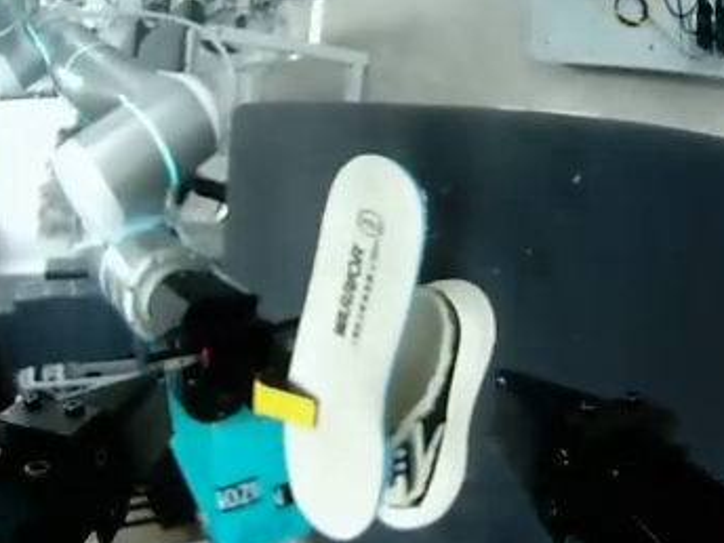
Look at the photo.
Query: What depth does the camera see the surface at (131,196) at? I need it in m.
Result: 0.359m
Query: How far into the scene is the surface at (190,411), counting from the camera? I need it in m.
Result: 0.331m
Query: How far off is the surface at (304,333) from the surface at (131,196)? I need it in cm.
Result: 22.6cm
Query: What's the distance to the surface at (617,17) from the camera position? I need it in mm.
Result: 743mm
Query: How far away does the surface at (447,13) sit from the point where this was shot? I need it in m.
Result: 1.217m
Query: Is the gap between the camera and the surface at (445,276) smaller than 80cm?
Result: Yep
